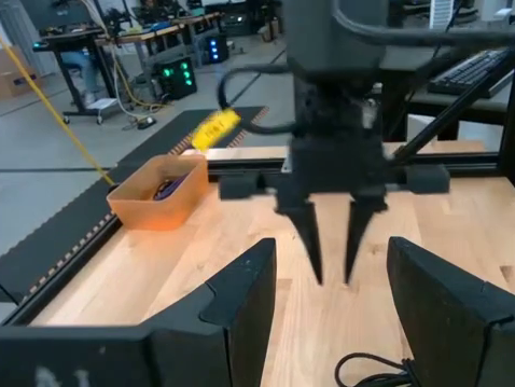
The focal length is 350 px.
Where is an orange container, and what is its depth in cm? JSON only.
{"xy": [145, 213], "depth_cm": 60.9}
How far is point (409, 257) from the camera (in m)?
0.088
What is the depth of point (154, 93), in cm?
452.9
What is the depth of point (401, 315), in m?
0.095
